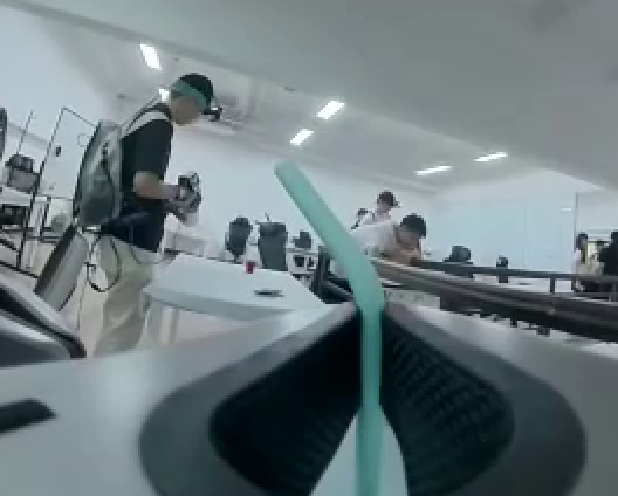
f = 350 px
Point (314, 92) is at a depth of 2.51 meters.
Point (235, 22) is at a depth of 2.28 meters.
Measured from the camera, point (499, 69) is 2.86 meters away.
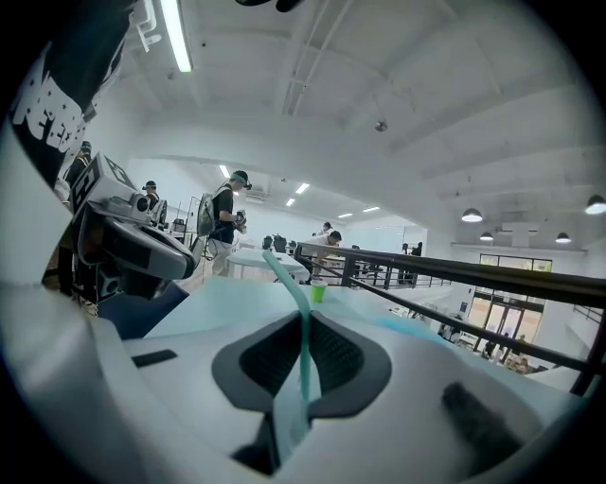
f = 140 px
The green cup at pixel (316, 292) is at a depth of 0.60 meters.
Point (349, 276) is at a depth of 1.11 meters.
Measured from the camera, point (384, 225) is 5.28 meters away.
